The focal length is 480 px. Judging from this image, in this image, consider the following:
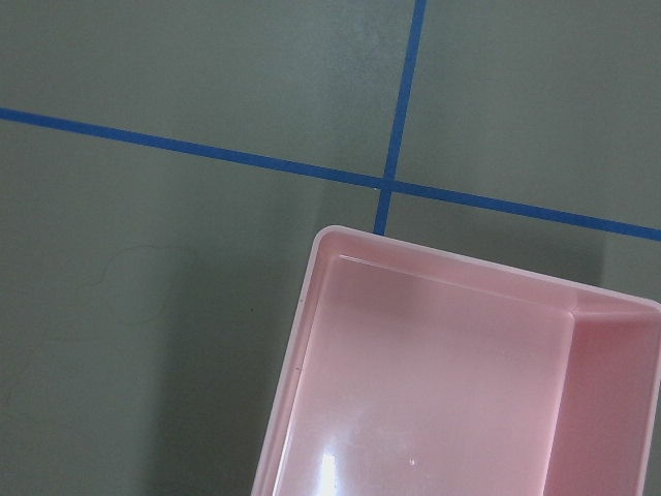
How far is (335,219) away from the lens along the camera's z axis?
428mm

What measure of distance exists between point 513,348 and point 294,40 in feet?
1.118

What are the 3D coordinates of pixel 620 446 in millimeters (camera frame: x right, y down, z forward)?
(202, 140, 333)

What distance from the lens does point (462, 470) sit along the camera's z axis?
0.402m

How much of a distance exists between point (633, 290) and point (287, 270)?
30.8 centimetres

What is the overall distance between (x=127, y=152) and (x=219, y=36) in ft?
0.448

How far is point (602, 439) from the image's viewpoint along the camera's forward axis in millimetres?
352

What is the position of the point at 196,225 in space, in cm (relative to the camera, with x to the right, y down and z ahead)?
(-12.0, -1.8, 42.6)

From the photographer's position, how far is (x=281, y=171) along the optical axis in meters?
0.432

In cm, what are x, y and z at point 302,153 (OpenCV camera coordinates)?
(-2.7, -8.4, 43.3)

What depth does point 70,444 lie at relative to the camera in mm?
405

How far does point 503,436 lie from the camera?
40.6 cm

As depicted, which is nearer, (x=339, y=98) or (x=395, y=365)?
(x=395, y=365)

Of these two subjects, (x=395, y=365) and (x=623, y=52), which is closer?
(x=395, y=365)

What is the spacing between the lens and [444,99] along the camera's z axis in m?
0.440

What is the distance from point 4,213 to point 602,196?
0.537 m

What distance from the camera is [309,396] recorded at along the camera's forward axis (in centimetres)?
40.8

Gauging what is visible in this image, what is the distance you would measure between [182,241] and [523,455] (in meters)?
0.347

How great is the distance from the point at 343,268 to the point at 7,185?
0.310 m

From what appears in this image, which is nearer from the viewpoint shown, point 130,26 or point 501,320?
point 501,320

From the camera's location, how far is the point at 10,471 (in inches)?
15.81
